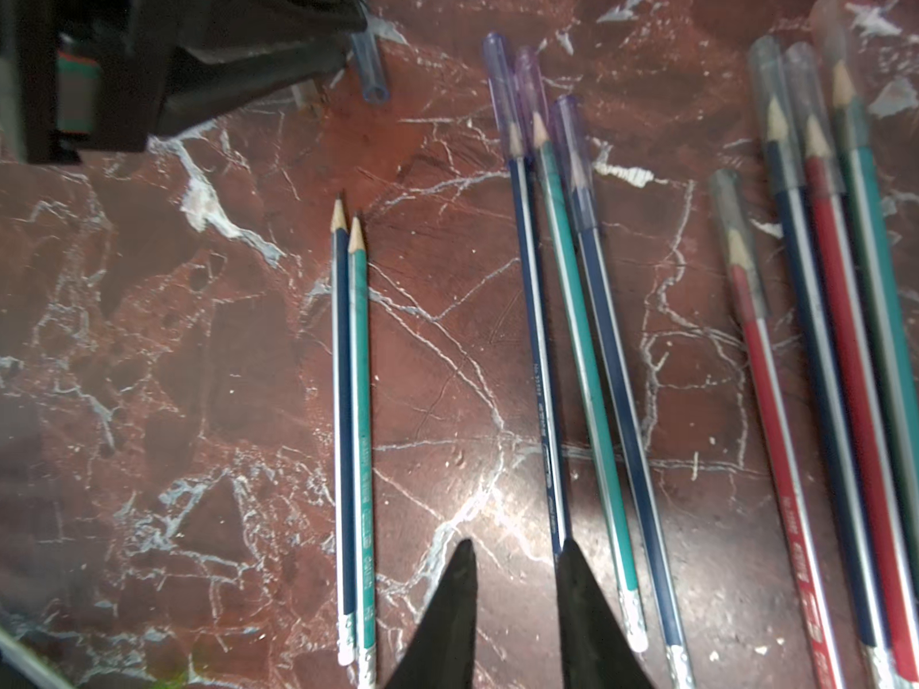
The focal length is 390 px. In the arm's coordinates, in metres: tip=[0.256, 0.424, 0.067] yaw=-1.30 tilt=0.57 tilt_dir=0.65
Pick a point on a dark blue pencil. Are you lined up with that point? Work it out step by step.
Dark blue pencil: at (539, 357)
Where the gripper would land: (547, 496)
Offset right in the picture ≈ -0.002 m
Offset up in the picture ≈ 0.047 m
Picture right, in the arm's axes = (cos(yaw), sin(yaw)) = (cos(-1.30), sin(-1.30)) = (0.267, -0.964)
Picture up, in the arm's axes = (-sin(yaw), cos(yaw)) = (0.964, 0.267)
Move = offset right × picture right + offset up × picture up = -0.002 × (0.267, -0.964) + 0.047 × (0.964, 0.267) = (0.045, 0.014) m
New position = tip + move = (0.256, 0.424) + (0.045, 0.014) = (0.301, 0.438) m
Distance to move = √(0.045² + 0.014²) = 0.047 m
Lined up (within 0.02 m)? 0.047 ≥ 0.02, so no
